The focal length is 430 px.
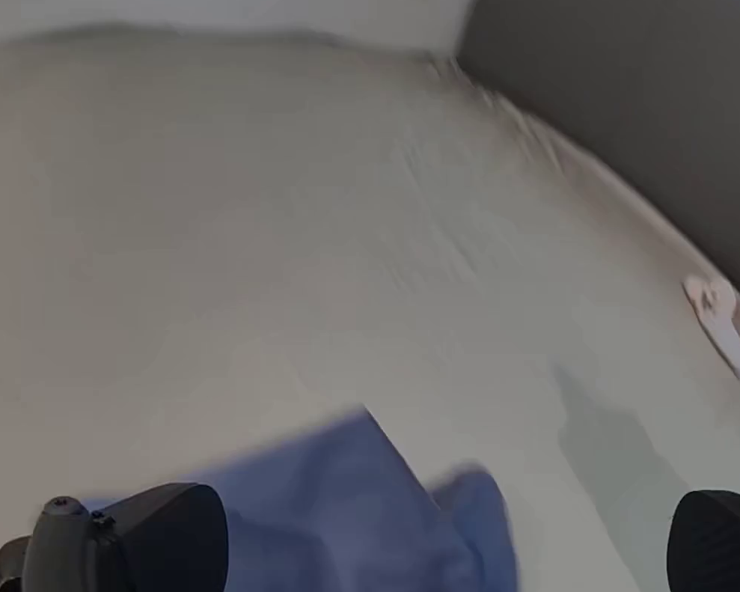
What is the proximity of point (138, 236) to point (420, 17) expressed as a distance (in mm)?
1211

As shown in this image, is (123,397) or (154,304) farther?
(154,304)

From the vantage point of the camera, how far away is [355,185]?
0.53 meters

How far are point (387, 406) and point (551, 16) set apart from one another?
3.433 ft

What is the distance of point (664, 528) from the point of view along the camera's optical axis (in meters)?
0.25

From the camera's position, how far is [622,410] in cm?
33.6

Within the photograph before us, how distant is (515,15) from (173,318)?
1.16 m

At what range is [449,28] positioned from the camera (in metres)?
1.22

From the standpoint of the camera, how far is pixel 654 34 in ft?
1.98

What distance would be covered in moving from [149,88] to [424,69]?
0.81 meters

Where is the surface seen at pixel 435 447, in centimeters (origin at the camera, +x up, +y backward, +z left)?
(-10.7, -28.5, -4.3)

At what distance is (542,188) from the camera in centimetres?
66.5

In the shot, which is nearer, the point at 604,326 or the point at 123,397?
the point at 123,397

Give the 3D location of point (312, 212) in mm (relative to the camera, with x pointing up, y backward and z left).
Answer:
(90, -461, 65)

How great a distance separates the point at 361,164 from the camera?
0.57 metres

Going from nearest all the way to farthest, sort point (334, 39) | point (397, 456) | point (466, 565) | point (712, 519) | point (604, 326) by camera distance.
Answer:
point (712, 519)
point (466, 565)
point (397, 456)
point (604, 326)
point (334, 39)

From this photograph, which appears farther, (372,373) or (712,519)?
(372,373)

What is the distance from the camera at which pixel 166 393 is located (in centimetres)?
27.2

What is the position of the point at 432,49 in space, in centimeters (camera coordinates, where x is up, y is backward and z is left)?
(82.8, -126.3, -17.9)

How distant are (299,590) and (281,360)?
0.533ft

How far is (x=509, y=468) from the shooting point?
280 millimetres

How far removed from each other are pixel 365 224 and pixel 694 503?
1.395ft

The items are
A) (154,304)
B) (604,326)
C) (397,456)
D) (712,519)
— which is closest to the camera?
(712,519)
